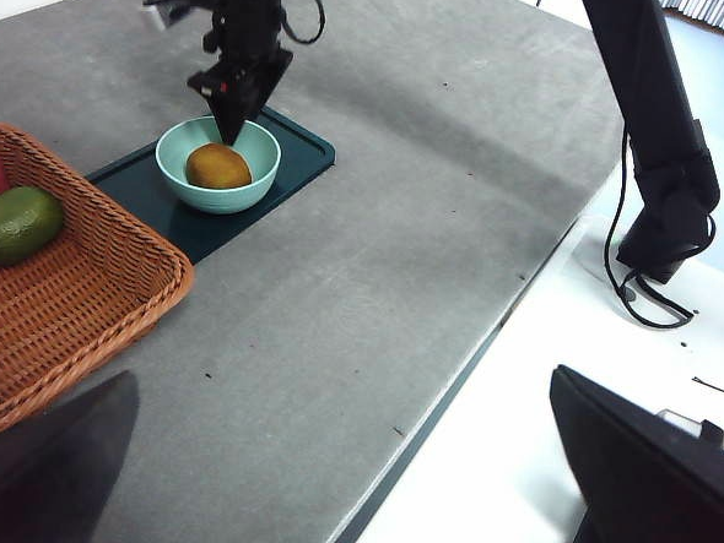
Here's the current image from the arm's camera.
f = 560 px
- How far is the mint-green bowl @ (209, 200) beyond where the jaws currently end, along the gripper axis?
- 41.5 centimeters
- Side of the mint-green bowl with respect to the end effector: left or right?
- Left
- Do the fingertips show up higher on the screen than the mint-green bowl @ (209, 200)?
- No
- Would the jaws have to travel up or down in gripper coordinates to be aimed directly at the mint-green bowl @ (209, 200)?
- Down
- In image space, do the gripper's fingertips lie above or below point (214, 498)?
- Above
